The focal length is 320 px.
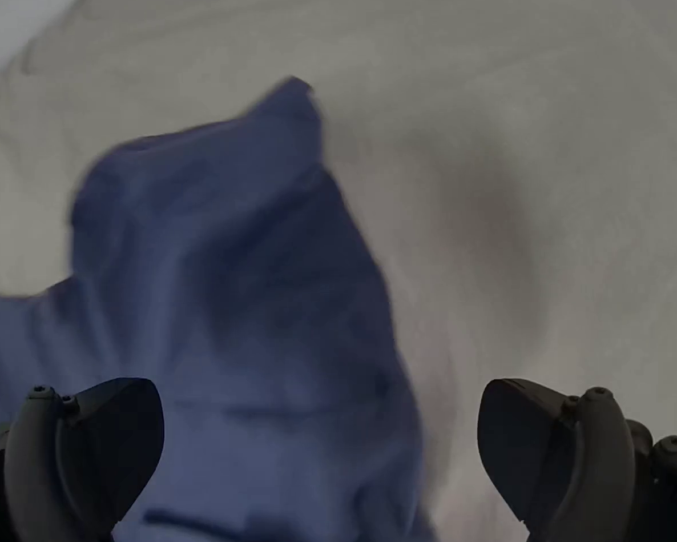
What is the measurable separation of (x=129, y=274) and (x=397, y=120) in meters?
0.161

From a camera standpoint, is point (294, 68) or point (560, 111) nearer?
point (560, 111)

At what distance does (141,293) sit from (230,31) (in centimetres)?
17.9

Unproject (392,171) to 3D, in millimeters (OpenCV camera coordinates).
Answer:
(23, -42, 132)

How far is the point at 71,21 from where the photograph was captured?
0.280 m

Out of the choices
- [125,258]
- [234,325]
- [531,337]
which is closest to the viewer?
[531,337]

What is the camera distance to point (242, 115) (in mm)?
150

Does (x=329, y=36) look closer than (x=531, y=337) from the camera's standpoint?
No

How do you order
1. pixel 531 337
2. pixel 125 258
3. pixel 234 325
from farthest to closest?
pixel 125 258 → pixel 234 325 → pixel 531 337

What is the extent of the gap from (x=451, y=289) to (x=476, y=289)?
0.033 feet

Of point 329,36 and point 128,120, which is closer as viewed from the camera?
point 329,36

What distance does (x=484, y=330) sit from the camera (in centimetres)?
11.6

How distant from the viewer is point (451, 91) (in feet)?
0.435

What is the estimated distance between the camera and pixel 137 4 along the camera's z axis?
223 mm

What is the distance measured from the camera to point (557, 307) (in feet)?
0.366

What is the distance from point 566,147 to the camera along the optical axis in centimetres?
11.8

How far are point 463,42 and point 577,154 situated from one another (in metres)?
0.083

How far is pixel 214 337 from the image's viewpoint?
13.4cm

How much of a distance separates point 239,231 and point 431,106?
0.105 meters

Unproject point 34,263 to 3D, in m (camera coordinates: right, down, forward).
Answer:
(-0.231, 0.003, 0.175)

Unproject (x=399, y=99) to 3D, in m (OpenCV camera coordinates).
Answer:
(0.030, -0.080, 0.137)

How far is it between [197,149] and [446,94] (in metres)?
0.125

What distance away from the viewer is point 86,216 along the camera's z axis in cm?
15.9
